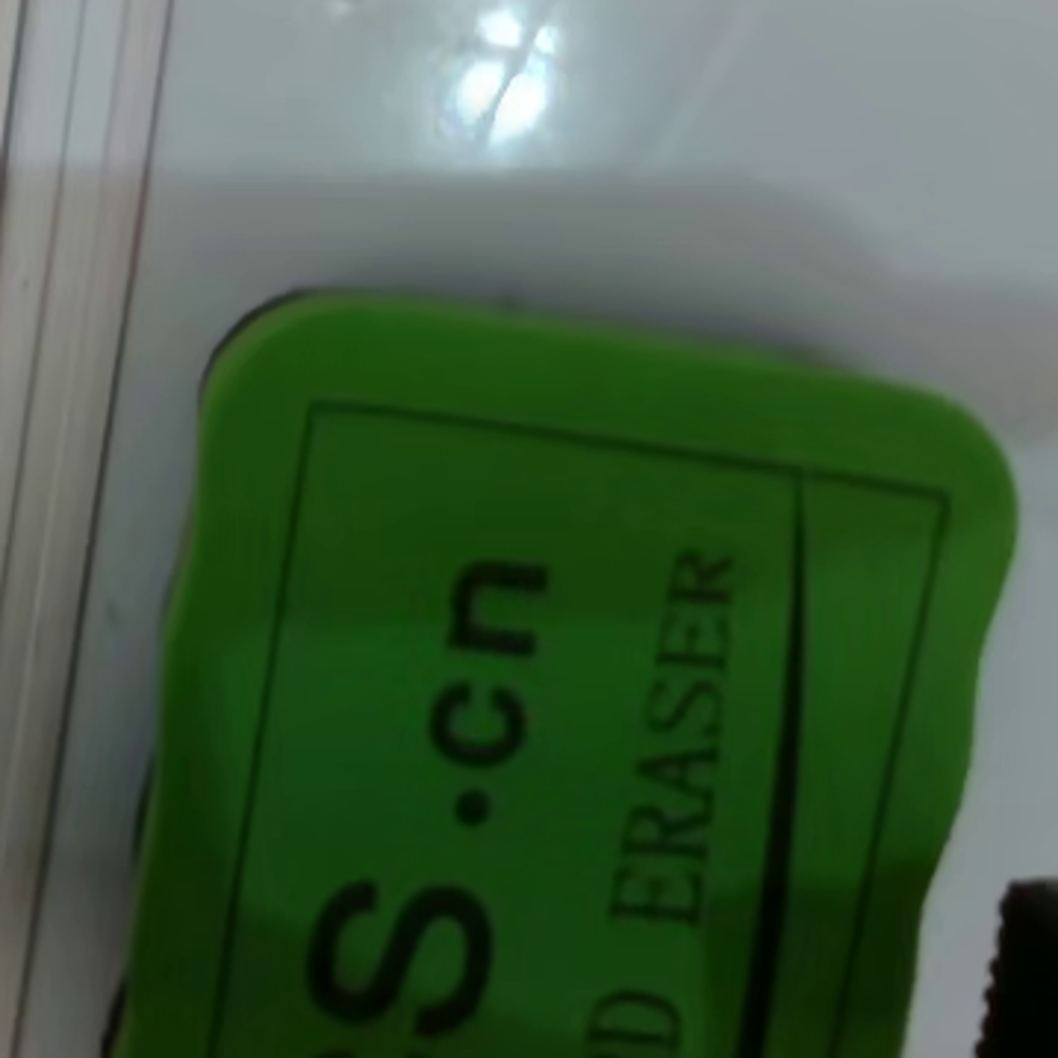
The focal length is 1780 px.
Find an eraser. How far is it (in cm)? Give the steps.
Location: (596, 791)
Edges: (160, 738), (943, 840)
Apparent size = sqrt((943 - 160)^2 + (840 - 738)^2) = 790 px
True size: about 5.4 cm
Distance = focal length * true size / apparent size = 1780 * 5.4 / 790 = 12.2 cm
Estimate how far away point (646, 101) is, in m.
0.14
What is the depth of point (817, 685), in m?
0.12
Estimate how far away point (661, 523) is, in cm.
11.8
